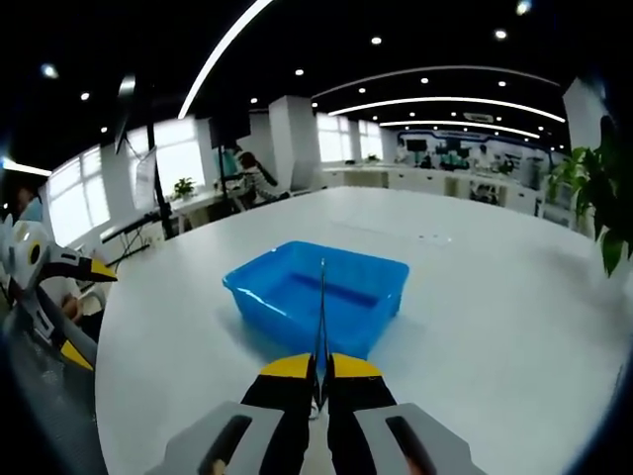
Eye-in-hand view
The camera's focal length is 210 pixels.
(1) does the container located at (288,295) sit closer to the lens than the point at (376,152) does
Return a boolean.
Solution: true
(2) Which is closer to the camera if you compare the point at (183,169) and the point at (195,289)?
Solution: The point at (195,289) sits closer.
(3) Check which of the point at (441,404) and the point at (179,124) is farther from the camera.
Solution: The point at (179,124), it's more distant.
(4) From the camera, how far is the point at (204,296), in centimetres? A rough figure will do.
Solution: 28 cm, roughly.
(5) From the camera, how far is the point at (160,286), in centimetres? A rough figure will do.
Solution: Estimated at 31 cm.
